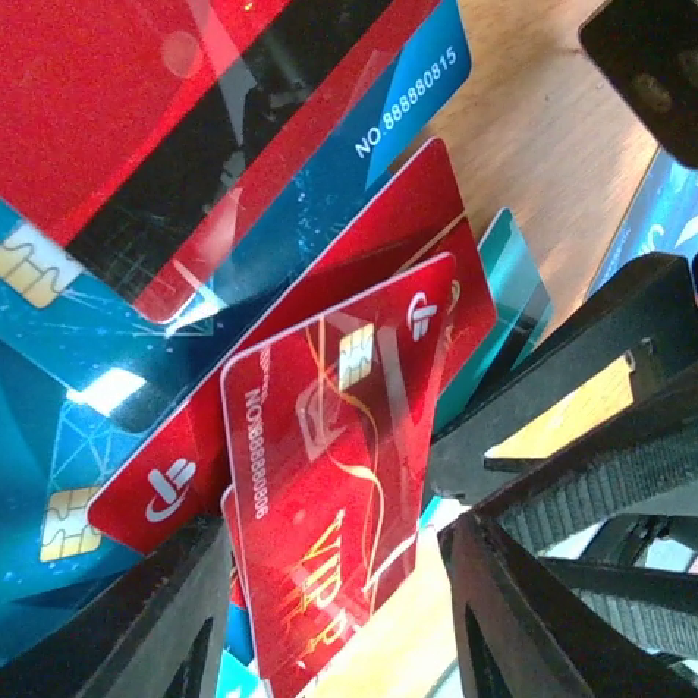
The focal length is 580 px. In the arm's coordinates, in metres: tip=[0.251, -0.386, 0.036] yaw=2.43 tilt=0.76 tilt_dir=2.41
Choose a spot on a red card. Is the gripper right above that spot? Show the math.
Red card: at (414, 220)
Where the gripper would land: (287, 502)
Offset right in the image ≈ 0.034 m
Offset up in the image ≈ 0.045 m
Image right, in the arm's axes = (cos(yaw), sin(yaw)) = (cos(2.43), sin(2.43)) = (-0.757, 0.653)
Image up, in the arm's axes = (-sin(yaw), cos(yaw)) = (-0.653, -0.757)
Move = offset right × image right + offset up × image up = 0.034 × (-0.757, 0.653) + 0.045 × (-0.653, -0.757) = (-0.055, -0.012) m
Goal = tip + move = (0.251, -0.386) + (-0.055, -0.012) = (0.196, -0.398) m
Length of the move = √((-0.055)² + (-0.012)²) = 0.056 m
Lined up (within 0.02 m)? 0.056 ≥ 0.02, so no
